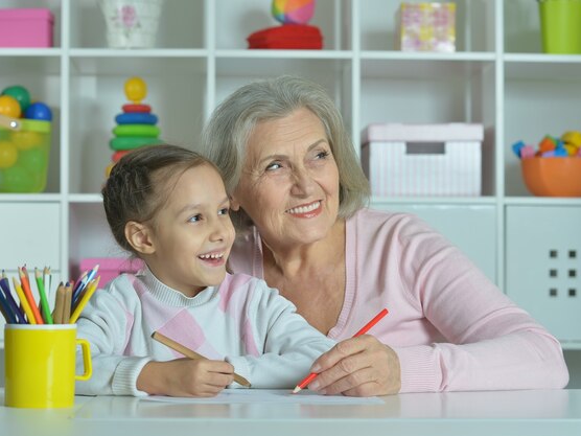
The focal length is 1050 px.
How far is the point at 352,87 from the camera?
126 inches

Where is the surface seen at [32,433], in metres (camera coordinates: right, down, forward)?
(-0.24, 0.20, 1.00)

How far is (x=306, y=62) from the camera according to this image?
3291mm

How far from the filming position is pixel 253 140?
194 cm

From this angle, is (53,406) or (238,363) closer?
(53,406)

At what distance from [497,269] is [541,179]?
32 cm

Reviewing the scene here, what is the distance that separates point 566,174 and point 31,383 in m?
2.41

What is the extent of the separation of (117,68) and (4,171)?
19.8 inches

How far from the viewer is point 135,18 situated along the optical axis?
3201 millimetres

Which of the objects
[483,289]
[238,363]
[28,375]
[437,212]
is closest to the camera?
[28,375]

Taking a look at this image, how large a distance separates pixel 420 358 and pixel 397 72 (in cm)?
214

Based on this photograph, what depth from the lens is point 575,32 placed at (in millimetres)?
3312

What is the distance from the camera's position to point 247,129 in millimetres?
1942

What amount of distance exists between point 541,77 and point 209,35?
1.16 meters

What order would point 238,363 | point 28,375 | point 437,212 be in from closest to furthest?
point 28,375 → point 238,363 → point 437,212

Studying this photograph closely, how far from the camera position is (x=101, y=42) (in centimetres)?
353

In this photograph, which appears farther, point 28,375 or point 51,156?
point 51,156

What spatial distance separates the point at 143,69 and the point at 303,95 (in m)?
1.55

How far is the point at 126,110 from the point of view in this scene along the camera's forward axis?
3.28m

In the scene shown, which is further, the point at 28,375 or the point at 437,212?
the point at 437,212

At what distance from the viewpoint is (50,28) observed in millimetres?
3262

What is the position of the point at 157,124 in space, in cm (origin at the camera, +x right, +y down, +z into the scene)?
(-44, -31, 350)

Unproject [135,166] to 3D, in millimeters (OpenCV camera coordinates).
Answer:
(-244, -81, 1660)
